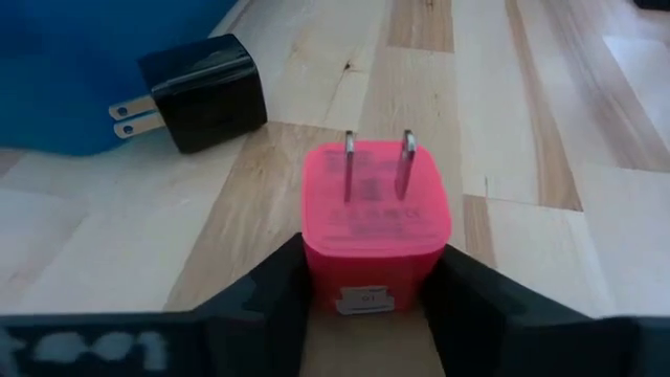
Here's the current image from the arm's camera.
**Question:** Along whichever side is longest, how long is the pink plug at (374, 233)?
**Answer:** 4.8 cm

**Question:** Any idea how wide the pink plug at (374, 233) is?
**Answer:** 3.3 cm

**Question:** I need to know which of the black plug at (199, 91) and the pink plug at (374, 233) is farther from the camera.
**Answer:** the black plug

